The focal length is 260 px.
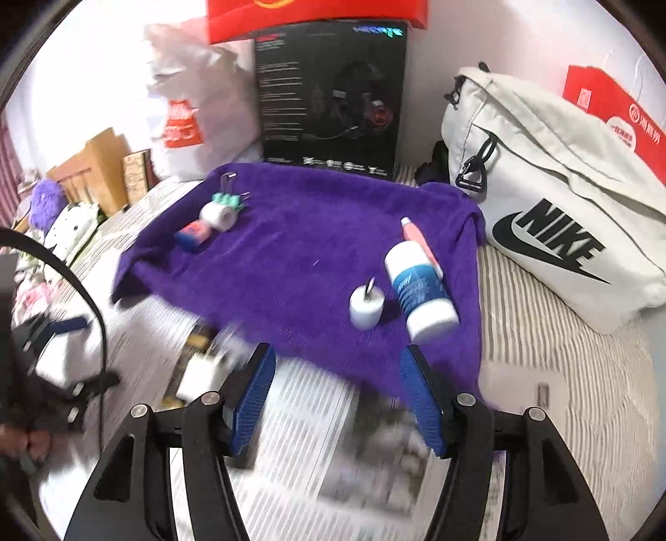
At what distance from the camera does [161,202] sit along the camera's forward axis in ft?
1.10

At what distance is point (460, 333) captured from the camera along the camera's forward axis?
152 millimetres

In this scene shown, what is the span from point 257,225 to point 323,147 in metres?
0.16

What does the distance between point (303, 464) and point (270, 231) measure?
0.22m

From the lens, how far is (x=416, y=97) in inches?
12.01

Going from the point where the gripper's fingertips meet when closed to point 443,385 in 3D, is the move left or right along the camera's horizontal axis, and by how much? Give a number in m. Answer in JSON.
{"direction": "right", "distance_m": 0.037}

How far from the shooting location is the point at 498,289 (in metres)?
0.22

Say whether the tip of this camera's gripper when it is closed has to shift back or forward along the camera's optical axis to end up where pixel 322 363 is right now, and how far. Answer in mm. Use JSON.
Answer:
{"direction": "forward", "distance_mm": 23}

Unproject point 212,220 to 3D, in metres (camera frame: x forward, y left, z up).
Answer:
(0.250, 0.138, 0.068)

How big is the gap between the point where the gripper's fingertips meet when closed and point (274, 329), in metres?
0.05

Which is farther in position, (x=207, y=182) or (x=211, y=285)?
(x=207, y=182)

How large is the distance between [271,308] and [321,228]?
106 millimetres

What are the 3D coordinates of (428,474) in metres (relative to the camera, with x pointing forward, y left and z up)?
(0.121, -0.056, -0.120)

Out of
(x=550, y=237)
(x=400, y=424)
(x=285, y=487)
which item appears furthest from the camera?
(x=550, y=237)

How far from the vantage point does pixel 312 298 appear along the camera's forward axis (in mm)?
205

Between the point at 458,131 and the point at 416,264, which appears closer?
the point at 416,264

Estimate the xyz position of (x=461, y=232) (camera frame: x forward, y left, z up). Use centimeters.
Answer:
(23.1, -12.2, 5.1)

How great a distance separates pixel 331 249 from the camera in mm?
243

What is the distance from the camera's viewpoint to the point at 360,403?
155 mm

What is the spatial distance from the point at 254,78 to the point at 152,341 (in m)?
0.38

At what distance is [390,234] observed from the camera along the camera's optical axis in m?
0.26

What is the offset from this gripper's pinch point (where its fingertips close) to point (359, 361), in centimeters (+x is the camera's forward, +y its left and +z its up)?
(1.0, -1.0, -0.8)

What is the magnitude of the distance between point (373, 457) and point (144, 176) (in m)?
0.85

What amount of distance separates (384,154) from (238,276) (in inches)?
9.57

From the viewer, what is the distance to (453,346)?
0.15 meters

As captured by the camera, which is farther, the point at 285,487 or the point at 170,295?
the point at 170,295

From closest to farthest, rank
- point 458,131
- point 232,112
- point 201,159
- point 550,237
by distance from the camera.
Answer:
1. point 550,237
2. point 458,131
3. point 232,112
4. point 201,159
